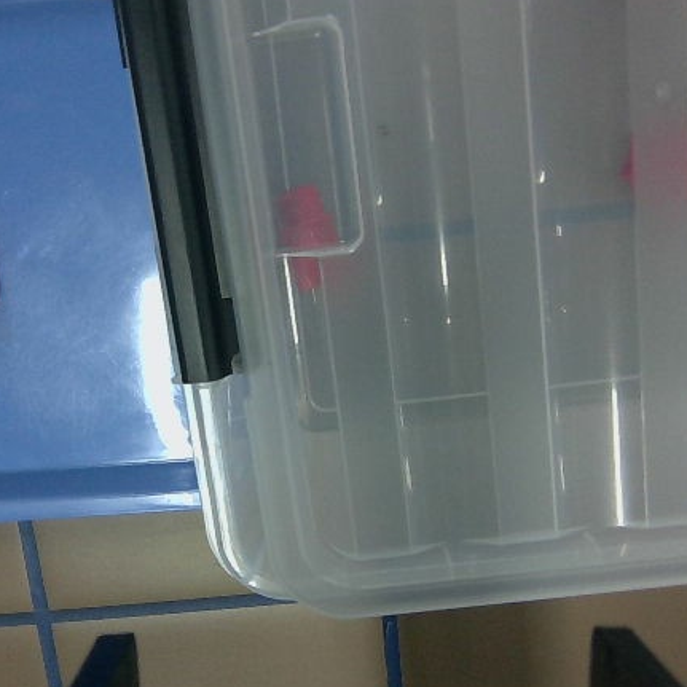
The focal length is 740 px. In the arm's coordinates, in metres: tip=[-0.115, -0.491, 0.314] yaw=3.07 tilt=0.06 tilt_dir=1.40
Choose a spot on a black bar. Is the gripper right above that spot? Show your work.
Black bar: at (179, 203)
Spot straight below the gripper: (327, 385)
Gap right in the picture ≈ -0.059 m
Gap up in the picture ≈ 0.104 m
Picture right, in the arm's axes = (cos(yaw), sin(yaw)) = (cos(3.07), sin(3.07)) = (-0.997, 0.072)
Picture up, in the arm's axes = (-sin(yaw), cos(yaw)) = (-0.072, -0.997)
Move = gap right * picture right + gap up * picture up = -0.059 * (-0.997, 0.072) + 0.104 * (-0.072, -0.997) = (0.051, -0.108) m
Goal = tip + move = (-0.115, -0.491) + (0.051, -0.108) = (-0.064, -0.599) m
Distance to move = sqrt(0.051^2 + (-0.108)^2) = 0.119 m
Lined up (within 0.02 m)? 0.119 >= 0.02, so no
